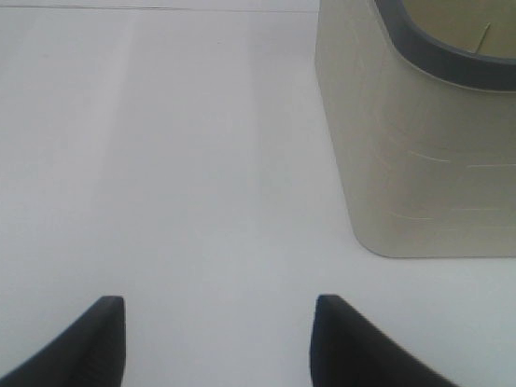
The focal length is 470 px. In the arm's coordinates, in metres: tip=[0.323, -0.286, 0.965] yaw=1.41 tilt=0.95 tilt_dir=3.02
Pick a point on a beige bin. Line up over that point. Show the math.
Beige bin: pixel (417, 74)
Spot straight below the gripper: below the picture
Offset right in the picture ≈ 0.116 m
Offset up in the picture ≈ 0.176 m
Picture right, in the arm's axes = (cos(yaw), sin(yaw)) = (cos(1.41), sin(1.41)) = (0.160, 0.987)
Picture up, in the arm's axes = (-sin(yaw), cos(yaw)) = (-0.987, 0.160)
Move = offset right × picture right + offset up × picture up = 0.116 × (0.160, 0.987) + 0.176 × (-0.987, 0.160) = (-0.155, 0.143) m
New position = tip + move = (0.323, -0.286) + (-0.155, 0.143) = (0.168, -0.143) m
Distance to move = √((-0.155)² + 0.143²) = 0.211 m
Lined up before the move (within 0.02 m)? 0.211 ≥ 0.02, so no
